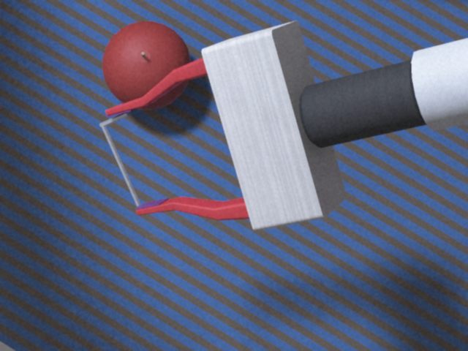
How far does the hex key at (115, 153) lie from the point of view of this shot?
77.4 centimeters
Which sits closer to the camera, the point at (169, 350) or the point at (390, 74), in this frame?
the point at (390, 74)
Give an estimate of the distance between the hex key at (115, 153) and the point at (85, 214).
23.2 centimeters
Depth estimate for the point at (85, 214), please.
99.5 centimeters
what depth is the point at (352, 213) at
99.7 centimeters
Tell me the distance from the viewpoint to the point at (110, 49).
95.5 centimeters
Estimate the true distance between the point at (169, 350) and the point at (156, 103).
21.4 centimeters
